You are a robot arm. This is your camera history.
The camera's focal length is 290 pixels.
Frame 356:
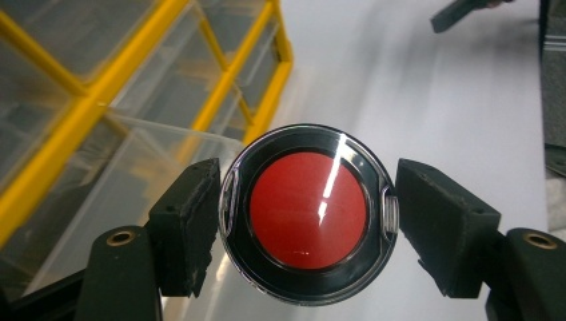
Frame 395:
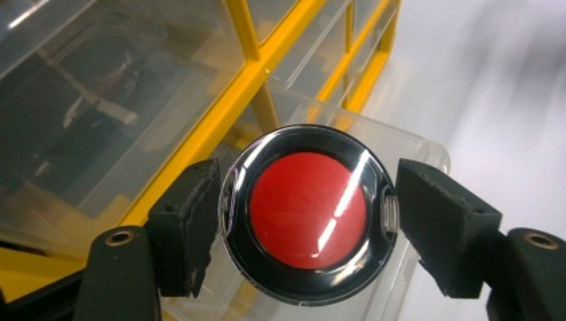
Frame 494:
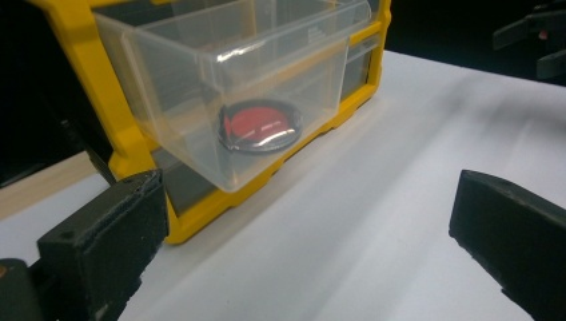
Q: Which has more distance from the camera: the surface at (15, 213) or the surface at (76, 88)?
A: the surface at (15, 213)
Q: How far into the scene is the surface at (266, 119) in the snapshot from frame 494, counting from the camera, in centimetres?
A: 17 cm
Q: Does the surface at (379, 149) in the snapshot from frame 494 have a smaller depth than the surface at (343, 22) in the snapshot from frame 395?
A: no
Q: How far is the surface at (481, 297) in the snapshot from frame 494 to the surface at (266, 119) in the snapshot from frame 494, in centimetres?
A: 23 cm
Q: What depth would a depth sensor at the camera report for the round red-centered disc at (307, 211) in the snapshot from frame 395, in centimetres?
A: 8 cm
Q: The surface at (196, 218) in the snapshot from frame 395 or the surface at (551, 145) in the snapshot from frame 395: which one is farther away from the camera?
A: the surface at (551, 145) in the snapshot from frame 395
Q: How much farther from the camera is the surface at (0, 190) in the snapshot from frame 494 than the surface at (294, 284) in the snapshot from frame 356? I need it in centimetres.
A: 26 cm
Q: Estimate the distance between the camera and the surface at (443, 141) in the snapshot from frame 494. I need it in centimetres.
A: 39 cm
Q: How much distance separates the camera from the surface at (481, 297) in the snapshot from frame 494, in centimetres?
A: 23 cm
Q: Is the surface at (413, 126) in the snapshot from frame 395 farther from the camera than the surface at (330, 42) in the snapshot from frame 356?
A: no
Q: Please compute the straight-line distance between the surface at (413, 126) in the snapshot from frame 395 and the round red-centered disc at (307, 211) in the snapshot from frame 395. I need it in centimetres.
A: 33 cm
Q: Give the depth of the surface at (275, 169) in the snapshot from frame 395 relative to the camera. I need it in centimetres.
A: 9 cm
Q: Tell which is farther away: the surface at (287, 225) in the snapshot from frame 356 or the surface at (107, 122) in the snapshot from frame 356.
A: the surface at (107, 122) in the snapshot from frame 356
